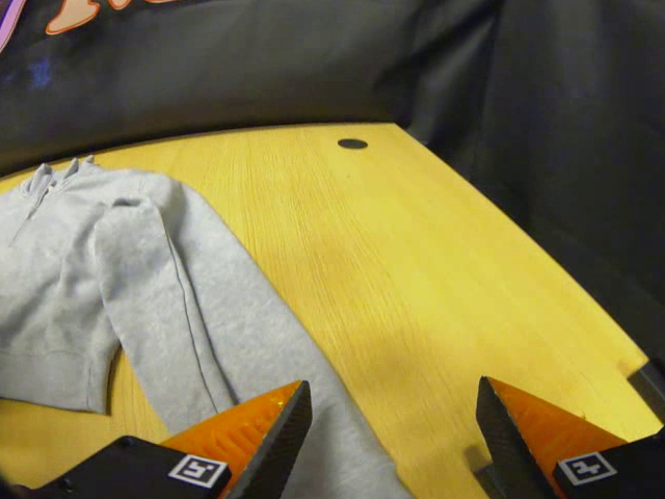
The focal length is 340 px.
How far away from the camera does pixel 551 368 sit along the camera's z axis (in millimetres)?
212

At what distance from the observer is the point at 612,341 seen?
22.2 centimetres

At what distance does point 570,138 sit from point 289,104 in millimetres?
605

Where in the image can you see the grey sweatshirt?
(32, 281)

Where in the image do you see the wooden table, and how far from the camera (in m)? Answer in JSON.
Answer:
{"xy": [395, 281], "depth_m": 0.300}

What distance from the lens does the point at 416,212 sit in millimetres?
400

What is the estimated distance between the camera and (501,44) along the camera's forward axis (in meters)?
0.600

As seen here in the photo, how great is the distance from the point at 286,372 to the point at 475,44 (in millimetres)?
850

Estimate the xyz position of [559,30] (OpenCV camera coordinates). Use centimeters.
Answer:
(46.7, -56.5, 45.4)

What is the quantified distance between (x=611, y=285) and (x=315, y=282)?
2.129 ft

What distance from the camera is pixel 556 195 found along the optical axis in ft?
2.007

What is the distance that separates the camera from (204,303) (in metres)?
0.264

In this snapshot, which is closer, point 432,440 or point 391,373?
point 432,440

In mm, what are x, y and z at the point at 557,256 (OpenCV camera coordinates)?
(513, 19, 641)

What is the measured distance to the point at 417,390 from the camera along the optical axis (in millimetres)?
209

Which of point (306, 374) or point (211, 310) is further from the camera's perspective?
point (211, 310)

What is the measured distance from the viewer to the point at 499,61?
62.9 cm

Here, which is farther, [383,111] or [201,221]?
[383,111]

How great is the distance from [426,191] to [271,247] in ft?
0.789
